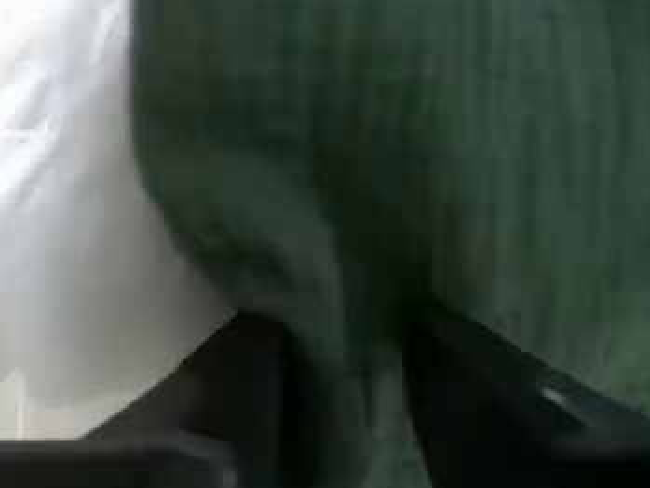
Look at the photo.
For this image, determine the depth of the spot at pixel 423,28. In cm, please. About 10.9 centimetres.
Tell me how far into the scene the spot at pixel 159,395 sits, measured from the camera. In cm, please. About 6.7 centimetres.
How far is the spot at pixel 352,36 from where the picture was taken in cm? About 10.5 centimetres.
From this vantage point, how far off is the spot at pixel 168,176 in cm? About 10.1 centimetres.
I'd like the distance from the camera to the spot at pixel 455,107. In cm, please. About 11.4 centimetres.
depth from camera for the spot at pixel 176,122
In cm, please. About 10.2 centimetres.
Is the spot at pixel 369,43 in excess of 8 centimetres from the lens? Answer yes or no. Yes.
